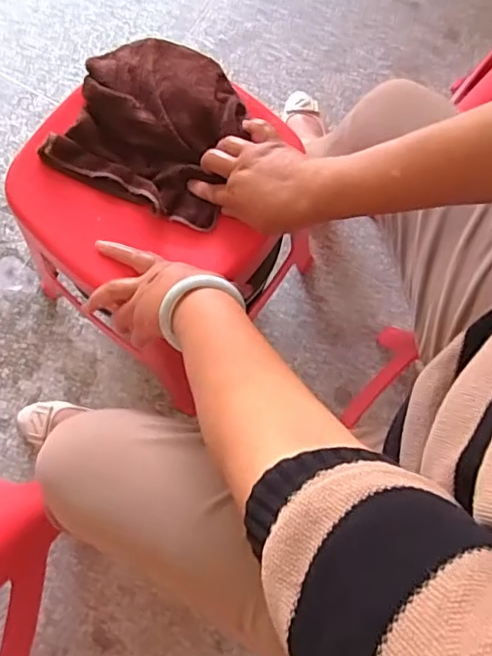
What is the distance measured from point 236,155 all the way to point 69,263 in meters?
0.212

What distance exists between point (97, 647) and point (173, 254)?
26.89 inches

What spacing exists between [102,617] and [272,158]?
2.591 ft

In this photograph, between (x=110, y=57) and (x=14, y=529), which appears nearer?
(x=110, y=57)

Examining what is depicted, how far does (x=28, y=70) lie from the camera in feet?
3.660

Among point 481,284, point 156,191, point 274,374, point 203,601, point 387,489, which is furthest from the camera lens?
point 156,191

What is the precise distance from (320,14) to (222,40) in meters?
0.220

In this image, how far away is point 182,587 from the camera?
0.495 meters

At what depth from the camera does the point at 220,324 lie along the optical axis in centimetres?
44.1

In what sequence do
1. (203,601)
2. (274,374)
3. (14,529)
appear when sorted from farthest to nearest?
(14,529) > (203,601) > (274,374)

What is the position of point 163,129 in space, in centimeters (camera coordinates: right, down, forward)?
(-9.3, -22.3, 60.0)

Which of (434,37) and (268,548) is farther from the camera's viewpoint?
(434,37)

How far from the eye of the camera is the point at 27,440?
0.984 metres

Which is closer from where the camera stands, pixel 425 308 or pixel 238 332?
pixel 238 332

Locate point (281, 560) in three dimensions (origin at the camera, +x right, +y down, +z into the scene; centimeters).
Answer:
(1.3, 9.4, 26.4)

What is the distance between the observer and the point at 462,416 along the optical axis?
0.363 m

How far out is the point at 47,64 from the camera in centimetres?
112.0

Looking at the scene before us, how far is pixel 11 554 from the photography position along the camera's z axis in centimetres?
67.6

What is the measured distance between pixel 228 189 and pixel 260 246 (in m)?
0.083

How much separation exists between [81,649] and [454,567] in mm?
901

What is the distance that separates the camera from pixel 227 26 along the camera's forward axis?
1150 mm

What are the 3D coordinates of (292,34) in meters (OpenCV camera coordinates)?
(0.099, -0.632, 1.150)

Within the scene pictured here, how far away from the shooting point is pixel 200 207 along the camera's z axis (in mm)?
605
